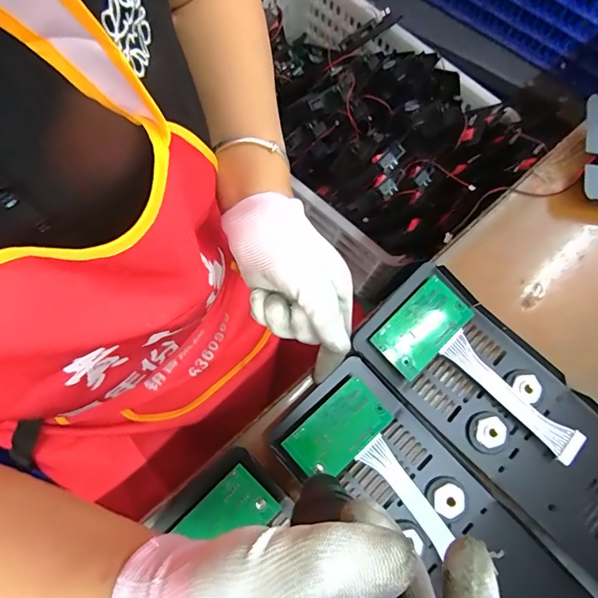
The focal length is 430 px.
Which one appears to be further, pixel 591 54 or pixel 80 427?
pixel 591 54

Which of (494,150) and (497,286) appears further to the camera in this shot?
(494,150)

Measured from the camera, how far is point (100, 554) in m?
0.197

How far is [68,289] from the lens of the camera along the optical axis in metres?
0.218

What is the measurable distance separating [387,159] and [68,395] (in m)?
0.589

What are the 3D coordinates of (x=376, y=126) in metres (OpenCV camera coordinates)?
(0.159, -0.354, 0.875)

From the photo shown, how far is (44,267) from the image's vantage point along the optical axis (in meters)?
0.207

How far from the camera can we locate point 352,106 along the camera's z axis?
31.52 inches

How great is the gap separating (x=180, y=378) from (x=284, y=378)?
117mm

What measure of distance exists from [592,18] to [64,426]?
1.252m

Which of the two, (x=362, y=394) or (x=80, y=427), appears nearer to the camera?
(x=362, y=394)

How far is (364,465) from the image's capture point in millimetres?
314

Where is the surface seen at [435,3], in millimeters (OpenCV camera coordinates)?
(373, -807, 1157)

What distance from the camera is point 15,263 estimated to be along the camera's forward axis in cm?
20.0

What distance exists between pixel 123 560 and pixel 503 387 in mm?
273

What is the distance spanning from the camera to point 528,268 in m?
0.364

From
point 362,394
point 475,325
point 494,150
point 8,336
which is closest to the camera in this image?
point 8,336

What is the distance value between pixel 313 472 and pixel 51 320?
0.197 meters

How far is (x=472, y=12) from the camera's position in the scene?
1.107 m

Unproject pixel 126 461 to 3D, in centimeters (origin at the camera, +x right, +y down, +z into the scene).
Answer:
(-18.5, 17.4, 46.0)

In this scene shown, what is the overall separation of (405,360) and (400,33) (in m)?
0.876

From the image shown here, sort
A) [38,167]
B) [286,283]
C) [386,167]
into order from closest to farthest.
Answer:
[38,167] < [286,283] < [386,167]

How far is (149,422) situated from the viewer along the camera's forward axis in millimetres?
457
